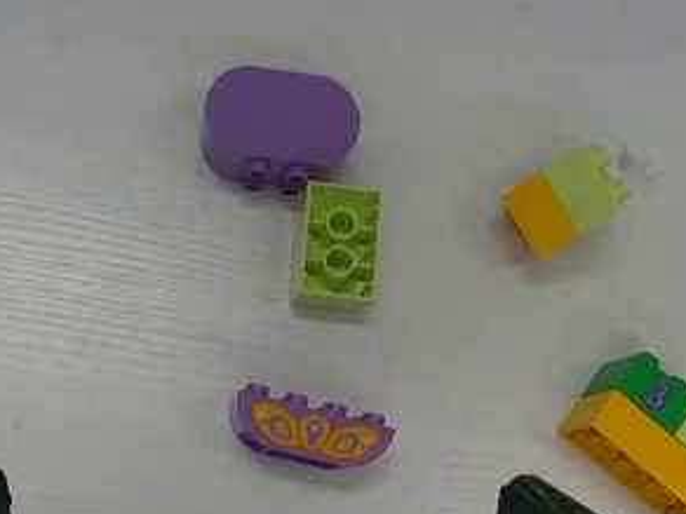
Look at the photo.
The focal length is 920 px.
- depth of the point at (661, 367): 419mm
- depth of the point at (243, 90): 375mm
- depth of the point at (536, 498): 127mm
